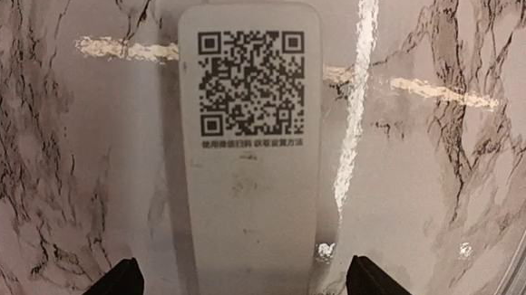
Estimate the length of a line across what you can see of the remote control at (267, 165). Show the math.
Real span ≈ 3.4 cm
Edges: (185, 167), (318, 165)
Apparent span = sqrt((318 - 185)^2 + (167 - 165)^2) = 133 px
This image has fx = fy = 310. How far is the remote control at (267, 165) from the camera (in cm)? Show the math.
Distance = focal length * real span / apparent span = 310 * 3.4 / 133 = 7.9 cm
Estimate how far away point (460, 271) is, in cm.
11.2
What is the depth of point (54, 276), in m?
0.11
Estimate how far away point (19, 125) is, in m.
0.09
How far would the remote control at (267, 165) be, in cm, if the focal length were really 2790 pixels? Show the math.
Distance = focal length * real span / apparent span = 2790 * 3.4 / 133 = 71.3 cm
